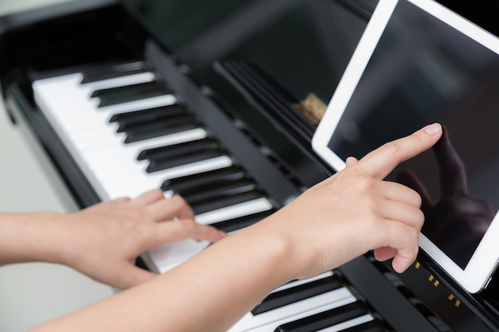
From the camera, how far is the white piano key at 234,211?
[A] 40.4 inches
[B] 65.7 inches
A
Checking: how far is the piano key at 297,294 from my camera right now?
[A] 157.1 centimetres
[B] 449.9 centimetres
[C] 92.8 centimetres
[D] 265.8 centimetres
C
